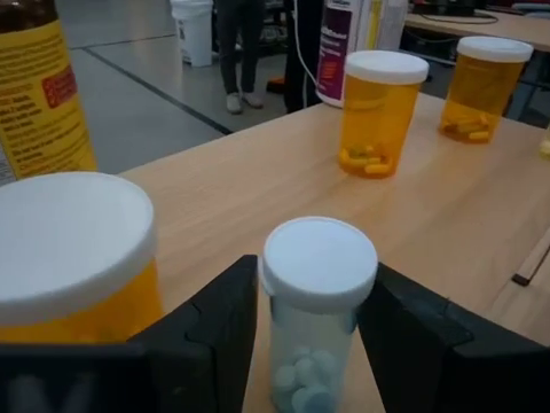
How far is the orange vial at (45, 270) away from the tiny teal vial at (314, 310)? approx. 5.6 centimetres
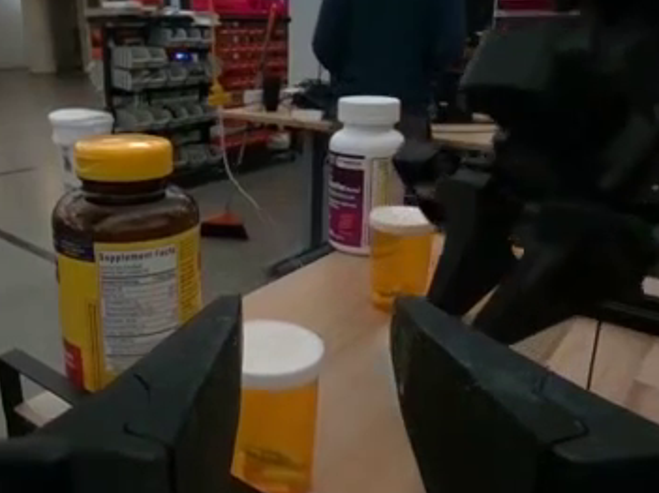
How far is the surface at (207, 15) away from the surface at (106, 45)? approx. 79.9 centimetres
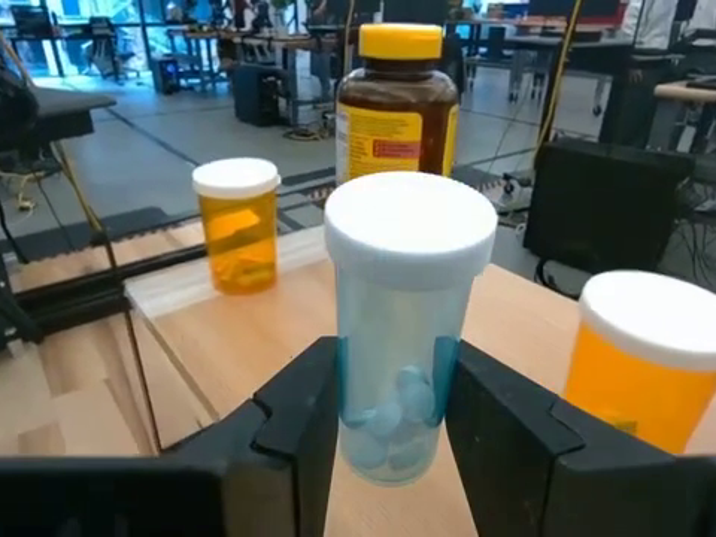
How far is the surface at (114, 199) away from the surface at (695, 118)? approx. 348.1 centimetres
